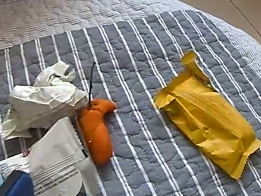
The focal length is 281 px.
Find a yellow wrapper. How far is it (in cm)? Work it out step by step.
Position in the image: (208, 122)
Edges: (188, 139), (227, 100)
Size in pixels = √((227 - 188)² + (139 - 100)²) = 55 px
Physical size ≈ 5.9 cm
Distance = focal length · physical size / size in pixels = 281 · 5.9 / 55 = 30.1 cm
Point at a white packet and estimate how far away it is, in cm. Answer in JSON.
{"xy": [60, 168], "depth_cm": 22.0}
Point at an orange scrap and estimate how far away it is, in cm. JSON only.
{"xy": [99, 129], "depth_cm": 26.3}
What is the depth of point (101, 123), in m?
0.27
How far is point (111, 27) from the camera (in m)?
0.37
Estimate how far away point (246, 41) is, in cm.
38.9
